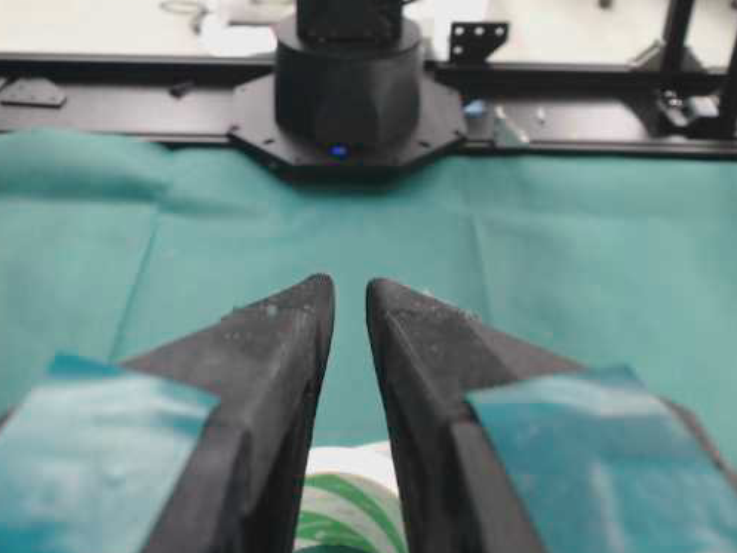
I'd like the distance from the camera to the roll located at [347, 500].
44.2 cm
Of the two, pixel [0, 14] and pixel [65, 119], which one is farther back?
pixel [0, 14]
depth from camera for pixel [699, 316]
61.8 cm
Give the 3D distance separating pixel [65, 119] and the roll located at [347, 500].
52.1 cm
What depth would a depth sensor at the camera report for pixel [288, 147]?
74.1 cm
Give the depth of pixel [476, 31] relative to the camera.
91.1 cm
